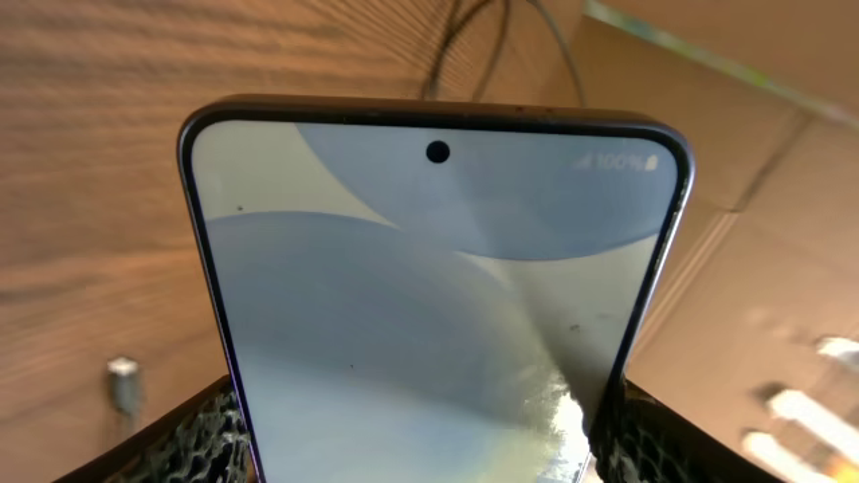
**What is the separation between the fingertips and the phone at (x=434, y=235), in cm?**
4 cm from the fingertips.

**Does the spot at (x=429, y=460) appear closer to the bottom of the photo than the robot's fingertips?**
Yes.

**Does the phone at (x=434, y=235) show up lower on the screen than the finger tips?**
No.

